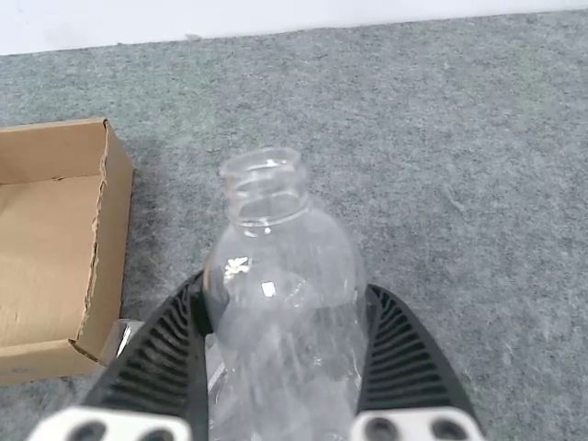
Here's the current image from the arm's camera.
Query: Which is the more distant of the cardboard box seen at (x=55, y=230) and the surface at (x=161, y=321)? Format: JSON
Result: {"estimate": "cardboard box seen at (x=55, y=230)"}
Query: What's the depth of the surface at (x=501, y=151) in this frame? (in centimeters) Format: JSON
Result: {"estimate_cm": 32.5}
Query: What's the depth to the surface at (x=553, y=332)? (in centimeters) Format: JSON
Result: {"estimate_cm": 24.2}
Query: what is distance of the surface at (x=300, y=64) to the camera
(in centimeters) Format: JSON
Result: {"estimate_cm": 39.3}
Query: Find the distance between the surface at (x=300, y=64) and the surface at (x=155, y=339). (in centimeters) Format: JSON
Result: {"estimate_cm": 34.5}
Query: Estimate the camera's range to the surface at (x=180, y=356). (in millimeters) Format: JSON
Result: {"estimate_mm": 97}
